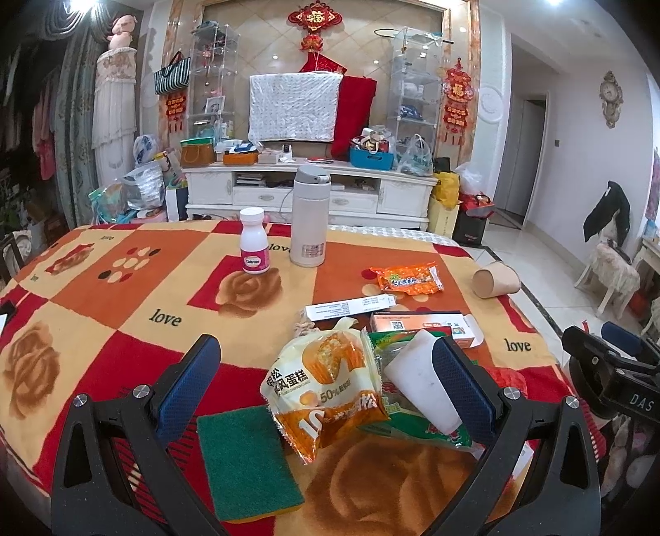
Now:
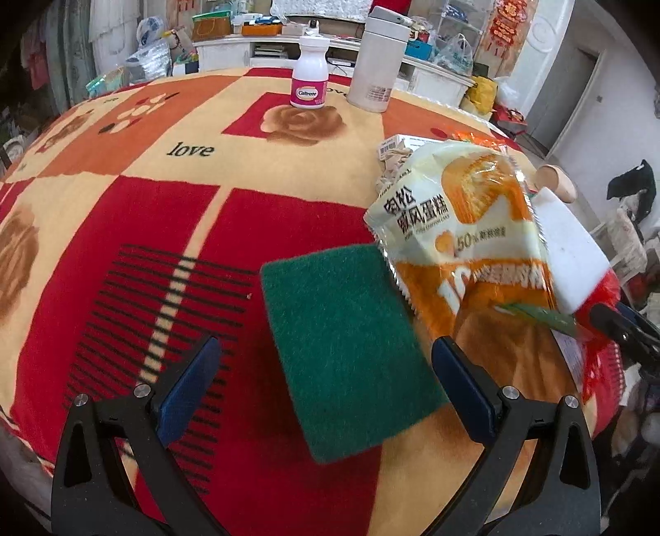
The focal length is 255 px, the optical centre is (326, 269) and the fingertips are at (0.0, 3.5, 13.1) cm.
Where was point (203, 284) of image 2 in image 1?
[169, 423]
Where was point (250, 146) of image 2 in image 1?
[206, 318]
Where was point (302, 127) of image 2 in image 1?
[246, 297]
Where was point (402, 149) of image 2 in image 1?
[303, 322]
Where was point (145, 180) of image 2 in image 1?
[134, 339]
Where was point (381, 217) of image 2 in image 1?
[266, 387]
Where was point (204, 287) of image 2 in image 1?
[169, 425]
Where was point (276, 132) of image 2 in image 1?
[226, 305]
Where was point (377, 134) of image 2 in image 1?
[307, 295]
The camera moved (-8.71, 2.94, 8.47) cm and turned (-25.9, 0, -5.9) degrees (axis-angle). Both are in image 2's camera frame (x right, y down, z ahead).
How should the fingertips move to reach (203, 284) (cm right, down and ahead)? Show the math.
Match in image 1: (169, 423)
Lens distortion: too large to triangulate
Depth by eye ≈ 14.2 cm
Right of the camera ≈ -7.5 cm
Down from the camera ≈ 0.9 cm
From the fingertips = (right, down, depth) - fingertips = (-7.5, 0.9, 14.2) - (0.0, 3.5, 13.1) = (-7.5, -2.6, 1.1) cm
Between the fingers? no
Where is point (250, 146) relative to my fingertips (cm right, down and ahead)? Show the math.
Match in image 1: (206, 318)
Lens distortion: too large to triangulate
Depth by eye ≈ 22.7 cm
Right of the camera ≈ -7.7 cm
Down from the camera ≈ -12.4 cm
From the fingertips = (right, down, depth) - fingertips = (-7.7, -12.4, 22.7) - (0.0, 3.5, 13.1) = (-7.7, -15.9, 9.6) cm
Between the fingers? no
